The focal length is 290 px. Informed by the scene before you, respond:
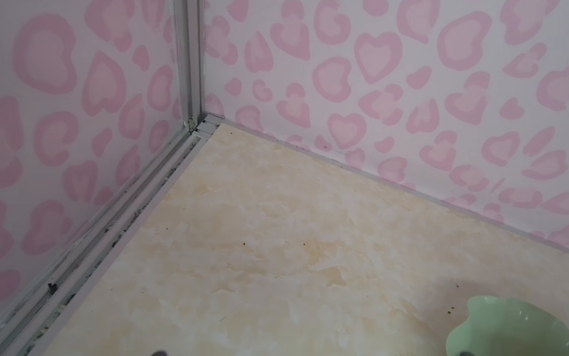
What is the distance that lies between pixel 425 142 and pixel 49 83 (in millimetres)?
528

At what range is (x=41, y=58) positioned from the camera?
312 mm

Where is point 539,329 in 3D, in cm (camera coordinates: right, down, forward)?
(33.0, 18.3, 32.8)

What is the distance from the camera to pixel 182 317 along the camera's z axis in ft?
1.059

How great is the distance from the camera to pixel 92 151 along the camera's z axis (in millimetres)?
405

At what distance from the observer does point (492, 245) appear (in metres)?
0.482

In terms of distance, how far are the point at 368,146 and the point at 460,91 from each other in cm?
17.2

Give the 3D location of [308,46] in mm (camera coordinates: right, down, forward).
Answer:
(41, -195, 480)

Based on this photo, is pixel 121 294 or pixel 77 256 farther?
pixel 77 256

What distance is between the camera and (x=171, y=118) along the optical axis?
565 millimetres

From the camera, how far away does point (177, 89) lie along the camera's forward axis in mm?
552

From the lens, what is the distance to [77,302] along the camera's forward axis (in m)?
0.323

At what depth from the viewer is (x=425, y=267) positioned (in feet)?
1.397

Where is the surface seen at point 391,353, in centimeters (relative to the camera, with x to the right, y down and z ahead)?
(13.2, 20.2, 32.8)

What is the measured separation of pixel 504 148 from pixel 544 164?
7.7cm

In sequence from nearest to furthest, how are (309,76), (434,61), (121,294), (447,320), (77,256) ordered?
(121,294)
(447,320)
(77,256)
(434,61)
(309,76)

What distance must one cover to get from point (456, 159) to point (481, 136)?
0.181 feet

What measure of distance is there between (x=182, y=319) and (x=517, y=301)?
16.40 inches

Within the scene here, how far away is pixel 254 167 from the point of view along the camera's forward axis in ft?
1.660

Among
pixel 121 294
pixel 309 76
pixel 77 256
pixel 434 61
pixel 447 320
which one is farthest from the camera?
pixel 309 76

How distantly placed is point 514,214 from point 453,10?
1.288 ft

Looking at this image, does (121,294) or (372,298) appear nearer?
(121,294)

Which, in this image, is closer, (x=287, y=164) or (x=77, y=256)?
(x=77, y=256)
